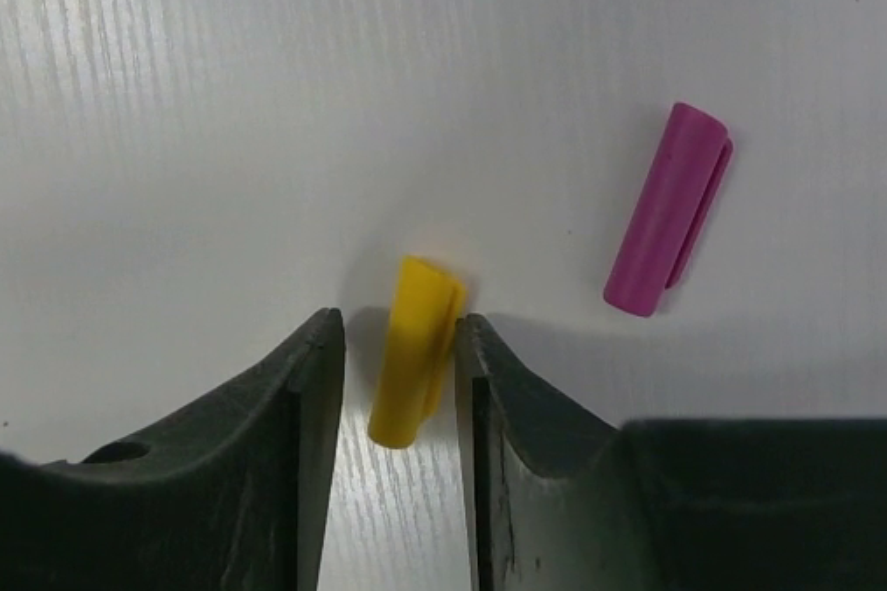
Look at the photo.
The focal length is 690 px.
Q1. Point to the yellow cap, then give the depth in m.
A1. (417, 355), 0.15 meters

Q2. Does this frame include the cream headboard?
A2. No.

